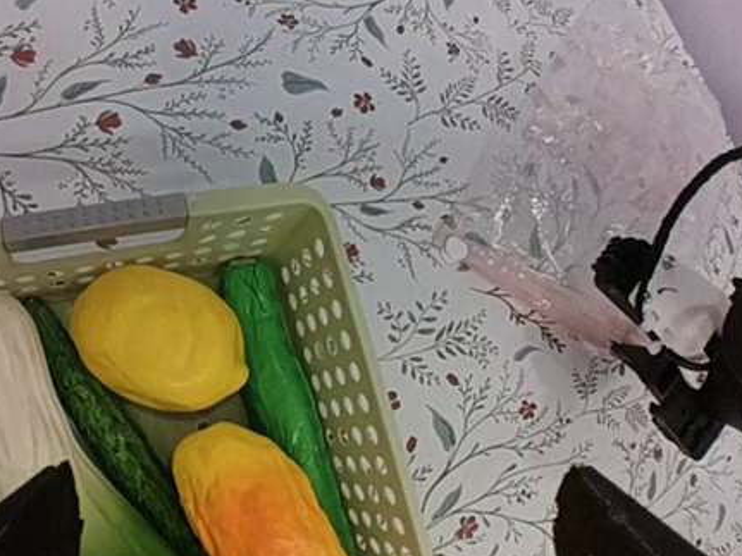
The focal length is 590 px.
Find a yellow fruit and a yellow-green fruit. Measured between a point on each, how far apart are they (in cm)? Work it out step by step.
Yellow fruit: pixel (255, 513), depth ≈ 22.3 cm
Yellow-green fruit: pixel (155, 336), depth ≈ 24.0 cm
Gap across the image ≈ 8.5 cm
Depth gap = 24.0 − 22.3 = 1.7 cm
Straight-line distance = √(gap across the image² + depth gap²) = √(8.5² + 1.7²) = 8.7 cm
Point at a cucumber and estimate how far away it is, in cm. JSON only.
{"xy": [281, 401], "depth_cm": 27.7}
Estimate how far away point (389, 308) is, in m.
0.349
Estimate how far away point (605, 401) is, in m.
0.378
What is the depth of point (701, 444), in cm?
28.8
